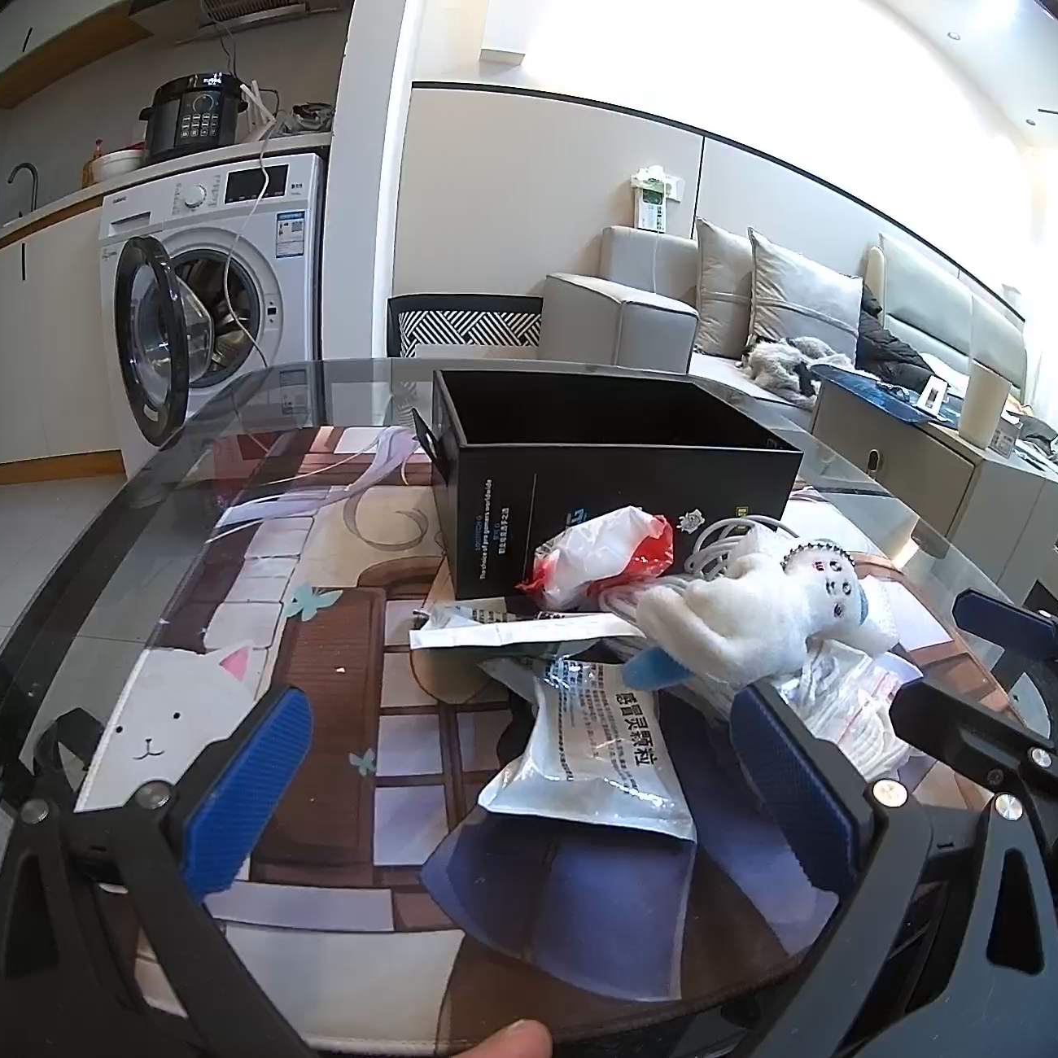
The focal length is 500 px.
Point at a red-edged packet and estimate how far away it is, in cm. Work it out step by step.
Pixel: (627, 545)
Opposite edges: (582, 522), (605, 588)
Size in the image = √((605 − 582)² + (588 − 522)²) = 70 px
Actual size ≈ 2.5 cm
Distance from the camera = focal length × actual size ÷ size in the image = 500 × 2.5 ÷ 70 = 17.9 cm
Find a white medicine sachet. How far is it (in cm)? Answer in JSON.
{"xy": [596, 762], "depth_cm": 14.4}
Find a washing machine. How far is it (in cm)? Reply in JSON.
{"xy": [170, 233], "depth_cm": 77.9}
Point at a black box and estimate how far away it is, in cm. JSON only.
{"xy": [532, 453], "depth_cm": 19.0}
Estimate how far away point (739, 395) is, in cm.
66.9
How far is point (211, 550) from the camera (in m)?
0.233
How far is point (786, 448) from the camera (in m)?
0.235
